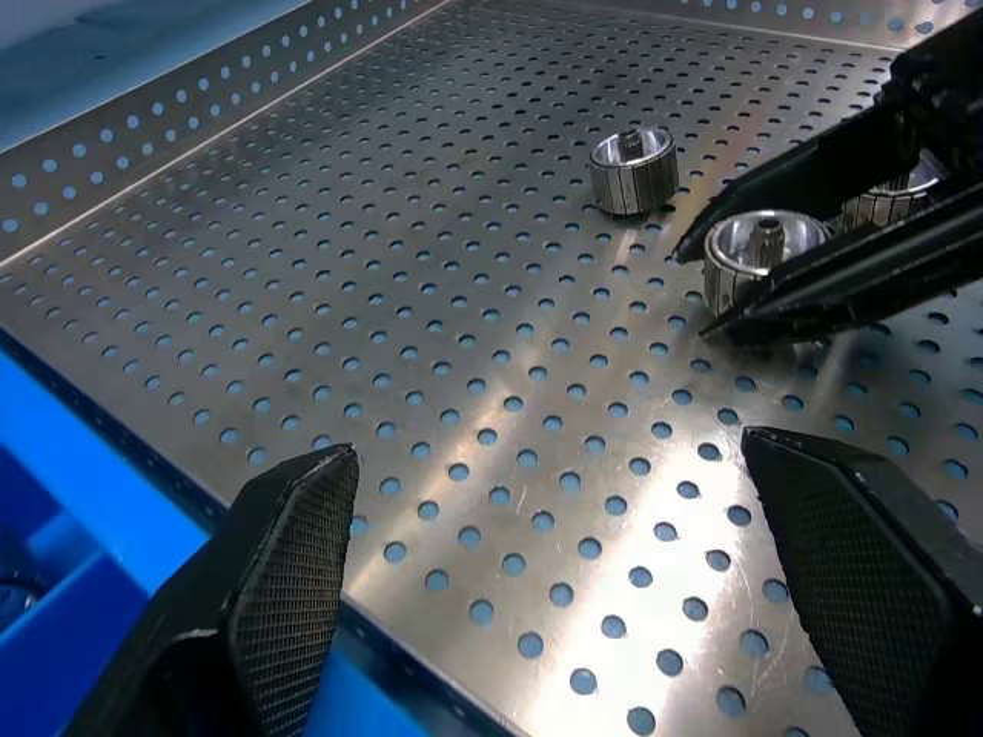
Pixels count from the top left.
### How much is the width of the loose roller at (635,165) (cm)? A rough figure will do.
4 cm

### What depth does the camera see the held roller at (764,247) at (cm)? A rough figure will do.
18 cm

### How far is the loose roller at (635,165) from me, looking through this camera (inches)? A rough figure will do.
10 in

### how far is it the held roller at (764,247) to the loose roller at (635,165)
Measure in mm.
81 mm

